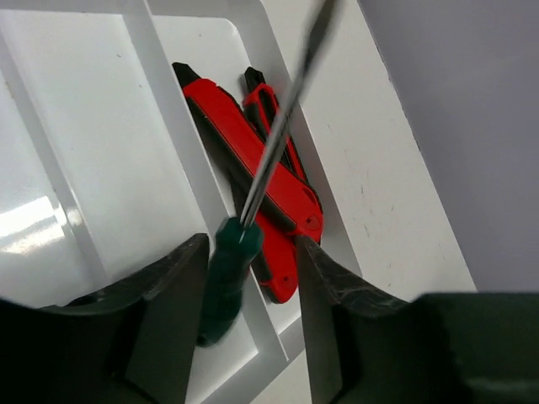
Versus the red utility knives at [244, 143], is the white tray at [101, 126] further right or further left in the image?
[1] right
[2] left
[2] left
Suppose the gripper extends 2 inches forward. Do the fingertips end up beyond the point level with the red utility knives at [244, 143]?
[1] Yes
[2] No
[2] No
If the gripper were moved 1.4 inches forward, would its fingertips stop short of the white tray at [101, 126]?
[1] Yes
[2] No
[1] Yes
